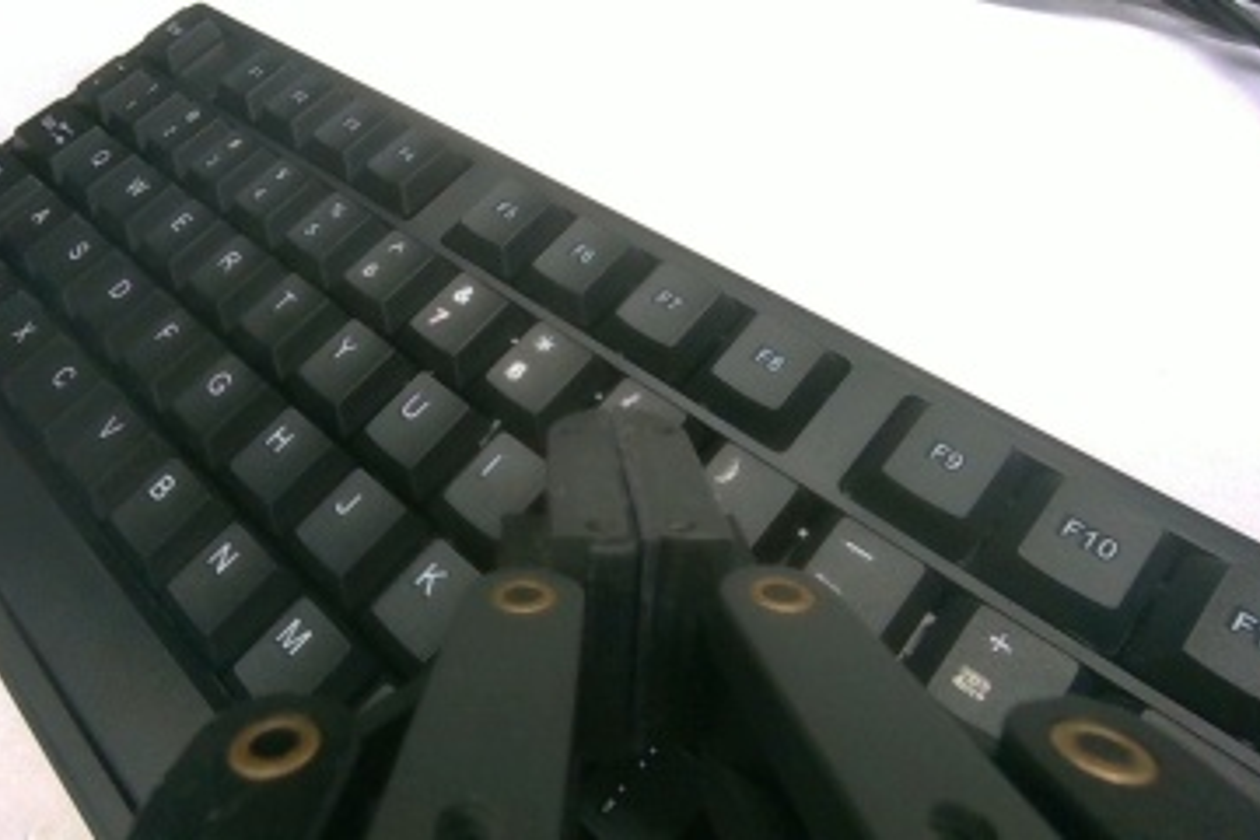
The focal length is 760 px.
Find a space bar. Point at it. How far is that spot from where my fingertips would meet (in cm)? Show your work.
Where the fingertips would meet: at (601, 464), depth ≈ 11.2 cm
Space bar: at (131, 698), depth ≈ 11.0 cm
Forward = object depth - fingertip depth = 11.0 - 11.2 = -0.2 cm
Right of the fingertips ≈ -6.8 cm
Down from the fingertips ≈ 3.4 cm
Straight-line distance = √(forward² + right² + down²) = √((-0.2)² + (-6.8)² + 3.4²) = 7.6 cm
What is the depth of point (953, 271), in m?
0.147
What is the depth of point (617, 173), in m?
0.175
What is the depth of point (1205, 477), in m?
0.119
